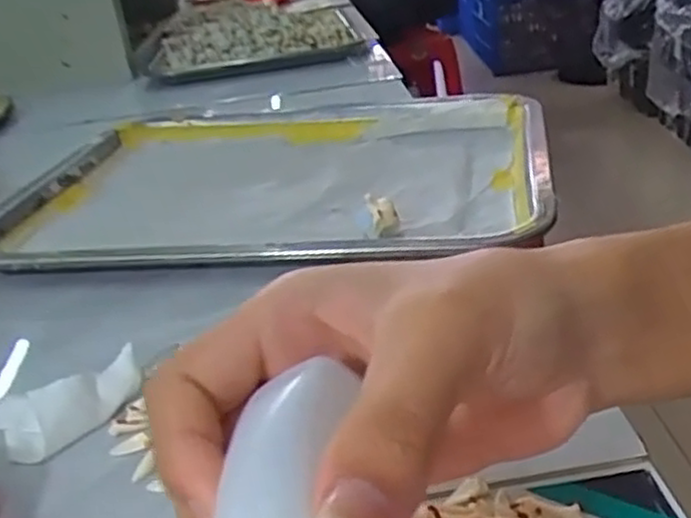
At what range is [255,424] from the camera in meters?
0.163

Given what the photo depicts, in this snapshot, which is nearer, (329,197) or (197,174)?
(329,197)

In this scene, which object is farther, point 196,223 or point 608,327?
point 196,223

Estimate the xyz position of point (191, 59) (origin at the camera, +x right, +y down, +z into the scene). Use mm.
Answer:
(-185, -240, 919)

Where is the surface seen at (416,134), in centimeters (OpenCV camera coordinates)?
(5.5, -9.5, 57.8)

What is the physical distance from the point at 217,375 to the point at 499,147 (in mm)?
388

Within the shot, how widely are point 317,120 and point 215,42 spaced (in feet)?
1.241

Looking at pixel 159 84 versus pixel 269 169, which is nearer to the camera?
pixel 269 169

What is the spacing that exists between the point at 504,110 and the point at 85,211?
0.308 meters

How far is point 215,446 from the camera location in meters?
0.166

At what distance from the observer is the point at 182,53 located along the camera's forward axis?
0.953 meters

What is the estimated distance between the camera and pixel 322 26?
0.946 meters

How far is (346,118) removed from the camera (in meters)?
0.607

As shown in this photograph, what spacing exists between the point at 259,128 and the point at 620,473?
0.436m

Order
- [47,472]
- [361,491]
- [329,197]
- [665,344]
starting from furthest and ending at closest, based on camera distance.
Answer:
[329,197]
[47,472]
[665,344]
[361,491]

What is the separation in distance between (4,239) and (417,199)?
258 millimetres

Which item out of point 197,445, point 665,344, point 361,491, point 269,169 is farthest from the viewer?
point 269,169

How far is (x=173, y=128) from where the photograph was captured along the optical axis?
0.632 metres

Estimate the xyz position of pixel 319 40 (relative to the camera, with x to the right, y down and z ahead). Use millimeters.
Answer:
(-31, -261, 908)

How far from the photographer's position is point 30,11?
2.952 ft

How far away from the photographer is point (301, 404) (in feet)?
0.531

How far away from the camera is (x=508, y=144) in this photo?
1.729 ft

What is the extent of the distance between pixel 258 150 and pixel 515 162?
20.2 centimetres
